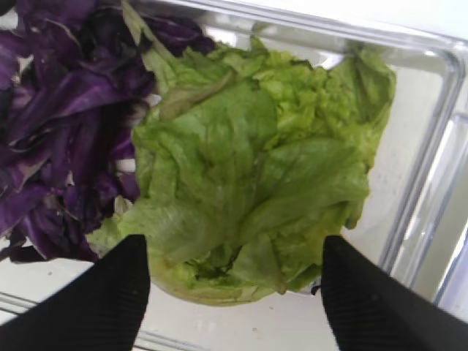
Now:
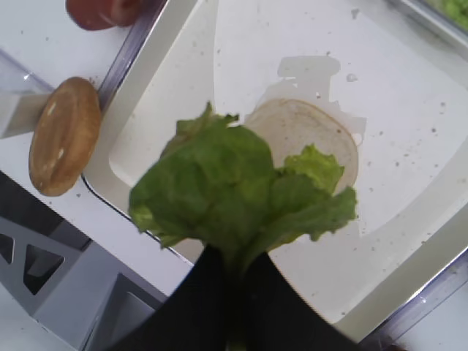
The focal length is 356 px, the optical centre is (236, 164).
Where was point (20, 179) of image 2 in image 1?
out of view
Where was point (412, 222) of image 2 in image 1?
out of view
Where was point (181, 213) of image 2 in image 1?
moved
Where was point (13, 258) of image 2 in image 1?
out of view
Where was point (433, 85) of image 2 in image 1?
[231, 316]
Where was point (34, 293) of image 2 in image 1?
out of view
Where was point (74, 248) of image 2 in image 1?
out of view
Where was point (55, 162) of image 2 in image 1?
out of view
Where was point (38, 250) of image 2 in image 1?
out of view
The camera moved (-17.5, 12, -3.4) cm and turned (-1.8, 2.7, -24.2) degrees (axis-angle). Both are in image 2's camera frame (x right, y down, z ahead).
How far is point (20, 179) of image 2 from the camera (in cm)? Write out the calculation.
In image 1: out of view, so can't triangulate
Depth ≈ 32.1 cm
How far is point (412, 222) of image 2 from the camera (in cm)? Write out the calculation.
In image 1: out of view, so can't triangulate
Depth ≈ 26.3 cm
